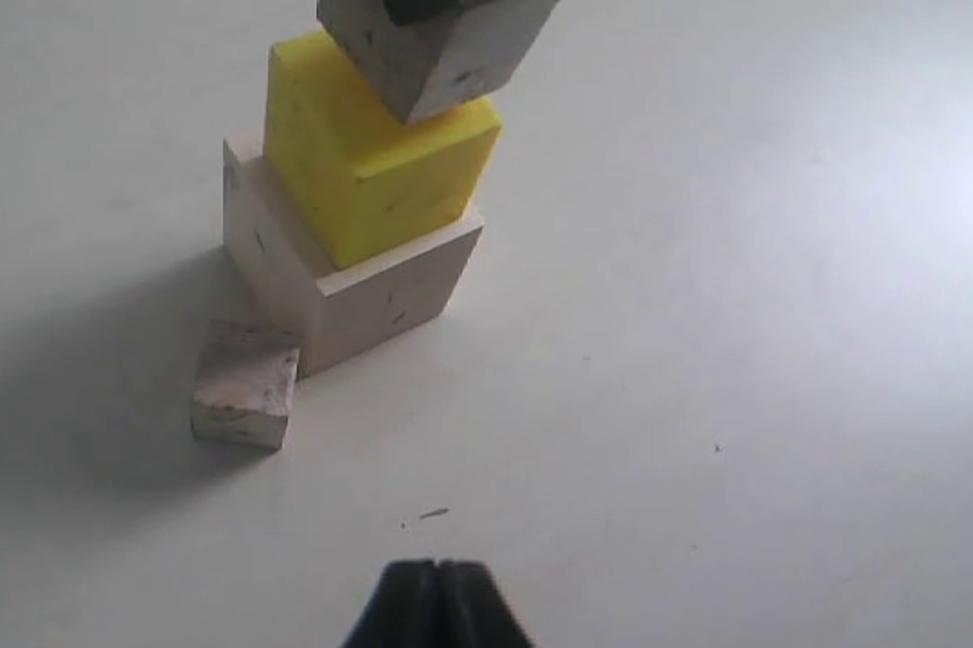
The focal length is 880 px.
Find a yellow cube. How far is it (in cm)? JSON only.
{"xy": [373, 180], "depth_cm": 29.7}
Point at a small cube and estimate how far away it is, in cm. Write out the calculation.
Position in the image: (245, 378)
Edges: (234, 444), (254, 327)
Apparent span = √((254 - 234)² + (444 - 327)²) = 119 px
Real span ≈ 5.2 cm
Depth = focal length × real span / apparent span = 880 × 5.2 / 119 = 38.5 cm
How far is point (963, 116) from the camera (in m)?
0.579
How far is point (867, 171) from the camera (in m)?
0.540
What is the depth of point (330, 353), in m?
0.397
